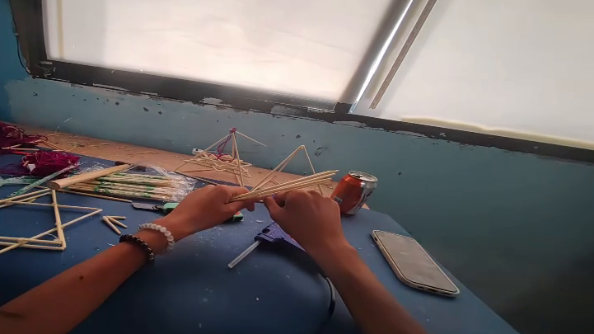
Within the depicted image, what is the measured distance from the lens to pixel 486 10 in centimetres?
77.3

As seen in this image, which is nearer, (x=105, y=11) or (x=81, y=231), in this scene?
(x=81, y=231)

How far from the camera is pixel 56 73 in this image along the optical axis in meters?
0.610

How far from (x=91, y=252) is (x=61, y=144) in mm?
539

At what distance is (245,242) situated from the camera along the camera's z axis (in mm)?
408

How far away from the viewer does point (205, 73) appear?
702mm

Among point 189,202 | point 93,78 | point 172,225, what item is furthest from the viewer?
point 93,78

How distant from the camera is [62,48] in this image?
589 millimetres

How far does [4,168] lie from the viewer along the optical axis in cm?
37.1

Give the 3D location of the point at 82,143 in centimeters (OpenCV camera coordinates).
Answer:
(-61.4, -9.3, 61.6)

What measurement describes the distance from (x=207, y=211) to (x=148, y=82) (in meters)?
0.632

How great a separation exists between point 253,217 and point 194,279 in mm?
215

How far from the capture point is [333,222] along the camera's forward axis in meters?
0.369

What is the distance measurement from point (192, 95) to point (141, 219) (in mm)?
536

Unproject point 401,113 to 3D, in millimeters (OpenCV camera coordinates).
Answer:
(270, -196, 874)

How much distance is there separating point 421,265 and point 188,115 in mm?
707

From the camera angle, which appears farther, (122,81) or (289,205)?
(122,81)

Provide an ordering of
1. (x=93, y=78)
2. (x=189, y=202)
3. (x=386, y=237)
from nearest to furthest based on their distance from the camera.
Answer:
(x=189, y=202), (x=386, y=237), (x=93, y=78)

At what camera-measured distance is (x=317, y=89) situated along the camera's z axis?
79.1 centimetres

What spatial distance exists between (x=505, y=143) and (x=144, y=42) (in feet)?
3.533

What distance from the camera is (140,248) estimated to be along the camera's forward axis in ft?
0.833

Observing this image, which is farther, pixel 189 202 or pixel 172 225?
pixel 189 202

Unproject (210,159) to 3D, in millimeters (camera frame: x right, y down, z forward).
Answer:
(-196, -24, 591)
